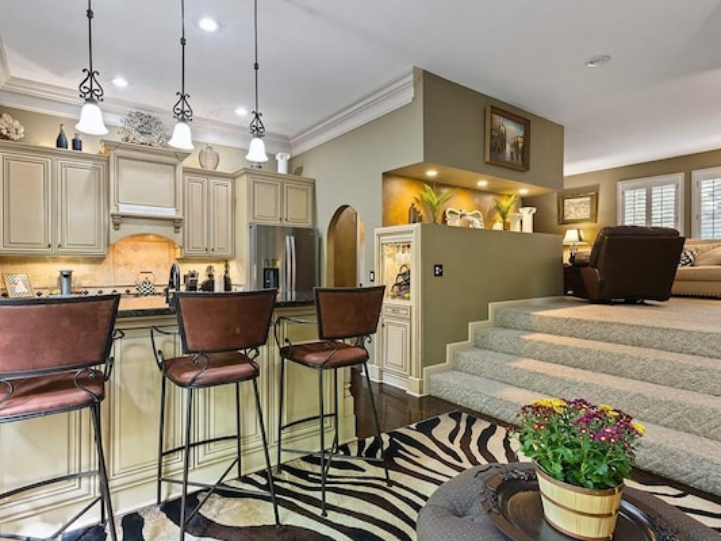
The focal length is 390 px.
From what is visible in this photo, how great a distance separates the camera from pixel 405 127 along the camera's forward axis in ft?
13.7

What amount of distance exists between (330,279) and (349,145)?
71.7 inches

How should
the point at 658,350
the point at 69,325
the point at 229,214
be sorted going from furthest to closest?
the point at 229,214
the point at 658,350
the point at 69,325

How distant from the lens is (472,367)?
4088 mm

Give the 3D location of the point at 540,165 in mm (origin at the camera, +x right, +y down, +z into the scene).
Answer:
(2386, -1402, 5345)

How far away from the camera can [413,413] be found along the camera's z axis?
3445 mm

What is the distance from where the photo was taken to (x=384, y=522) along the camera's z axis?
191 cm

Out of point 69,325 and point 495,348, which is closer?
point 69,325

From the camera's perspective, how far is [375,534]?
1.82 meters

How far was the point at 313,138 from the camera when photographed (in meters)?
5.51

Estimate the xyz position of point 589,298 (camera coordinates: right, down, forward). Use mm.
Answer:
(2884, 352, 5129)

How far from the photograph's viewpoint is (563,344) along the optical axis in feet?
12.3

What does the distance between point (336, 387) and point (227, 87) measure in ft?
11.2

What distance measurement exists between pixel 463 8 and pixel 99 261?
14.8ft

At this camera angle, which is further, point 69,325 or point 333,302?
point 333,302

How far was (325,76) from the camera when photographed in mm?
3946

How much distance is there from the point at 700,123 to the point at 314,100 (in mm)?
5428

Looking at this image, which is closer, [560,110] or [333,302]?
[333,302]

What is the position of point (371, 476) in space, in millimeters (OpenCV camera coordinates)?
(58, 1230, 2326)

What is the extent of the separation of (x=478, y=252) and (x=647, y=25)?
2.40m

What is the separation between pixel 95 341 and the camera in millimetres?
1396

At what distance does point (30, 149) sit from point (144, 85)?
1311 mm

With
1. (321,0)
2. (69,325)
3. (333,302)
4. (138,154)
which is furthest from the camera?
(138,154)
